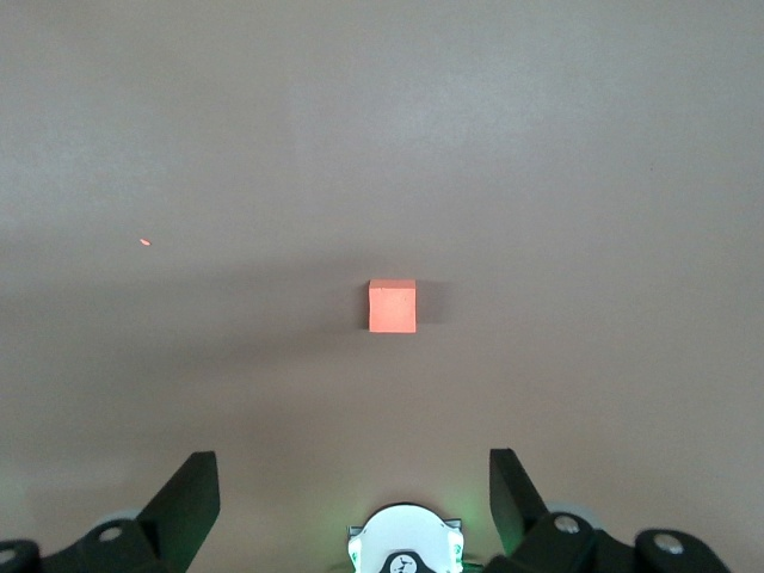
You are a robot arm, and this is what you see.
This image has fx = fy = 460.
Width of the orange block @ (390, 297) please. [m] Round it.
0.06

